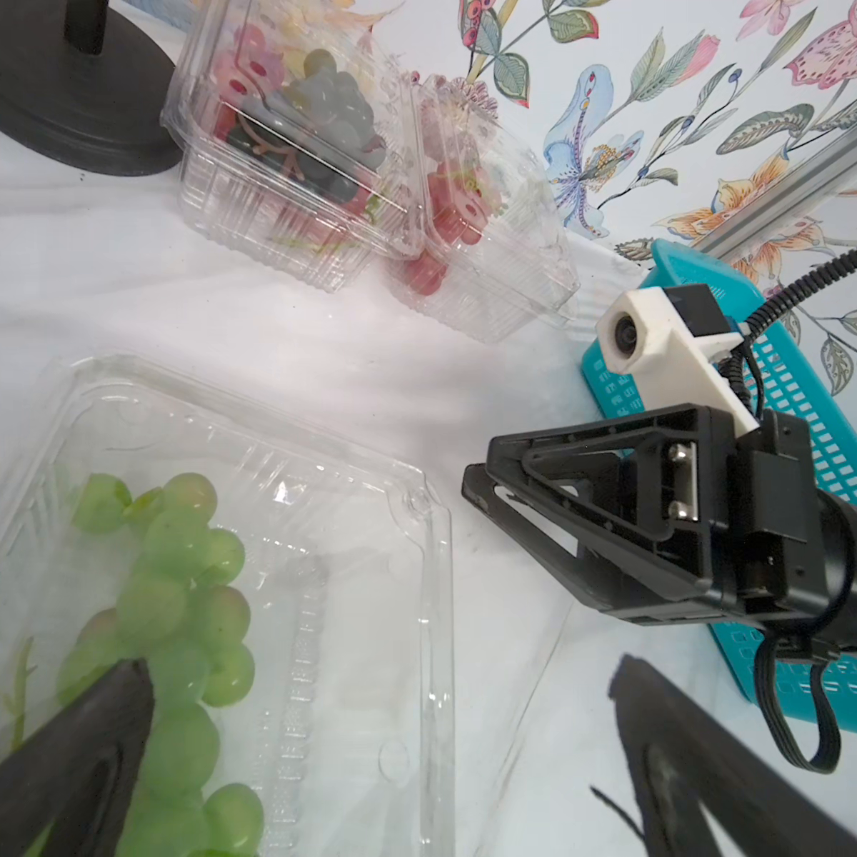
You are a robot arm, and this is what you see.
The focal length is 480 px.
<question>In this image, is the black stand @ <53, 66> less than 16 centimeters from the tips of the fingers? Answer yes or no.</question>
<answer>No.</answer>
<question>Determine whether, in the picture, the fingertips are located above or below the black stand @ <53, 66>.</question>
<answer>Below.</answer>
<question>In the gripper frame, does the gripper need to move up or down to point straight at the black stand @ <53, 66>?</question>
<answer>Up.</answer>
